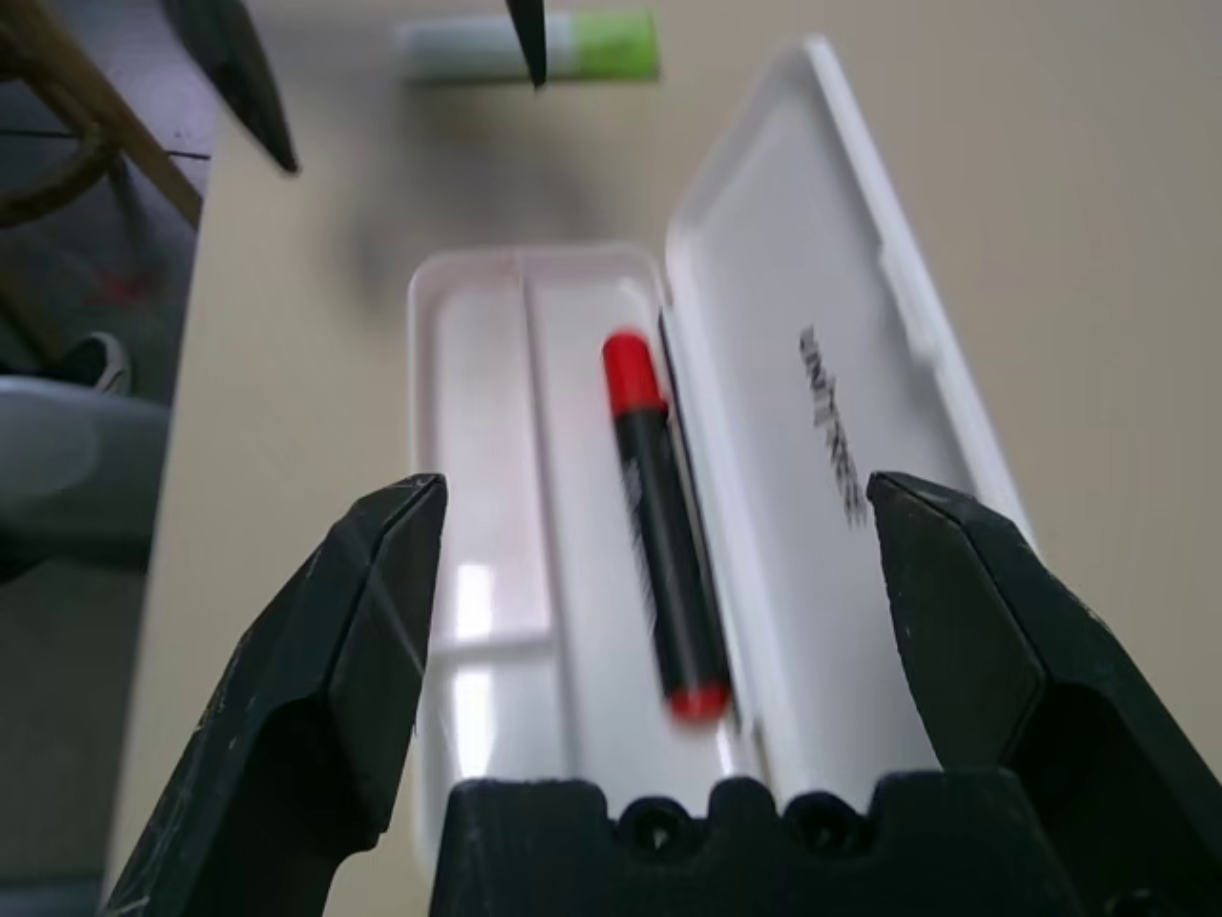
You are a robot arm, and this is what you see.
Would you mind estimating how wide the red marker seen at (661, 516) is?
1.6 centimeters
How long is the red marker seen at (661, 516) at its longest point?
12.1 centimeters
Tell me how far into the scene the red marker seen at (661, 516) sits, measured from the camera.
21.4 centimeters
